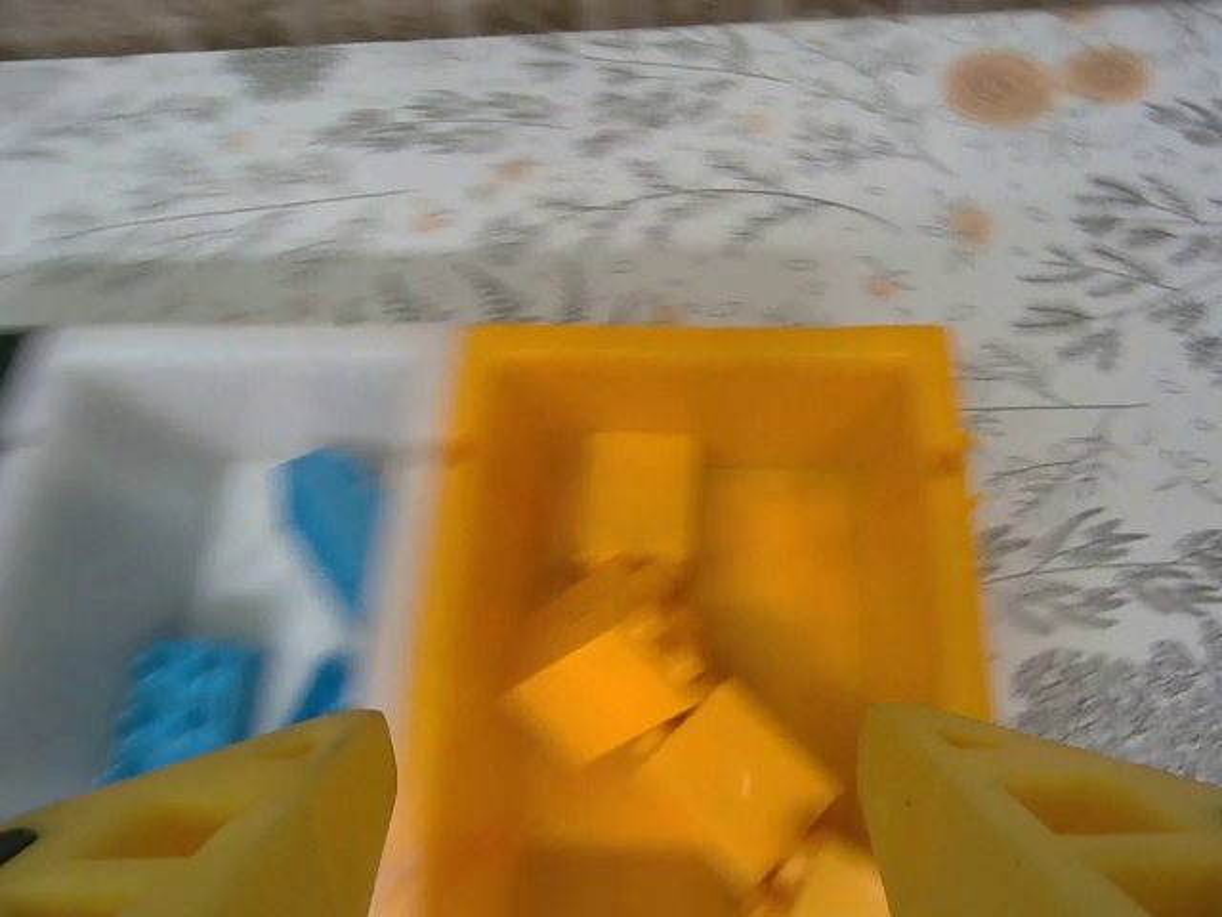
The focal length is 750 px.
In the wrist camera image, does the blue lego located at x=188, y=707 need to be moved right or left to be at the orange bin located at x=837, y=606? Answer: right
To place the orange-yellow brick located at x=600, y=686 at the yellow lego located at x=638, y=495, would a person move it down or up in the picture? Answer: up
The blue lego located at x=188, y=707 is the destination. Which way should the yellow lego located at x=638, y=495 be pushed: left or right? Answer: left
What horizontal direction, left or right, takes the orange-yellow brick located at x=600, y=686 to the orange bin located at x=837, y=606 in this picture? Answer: right
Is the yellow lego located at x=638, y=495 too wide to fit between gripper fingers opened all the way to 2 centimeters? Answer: Yep
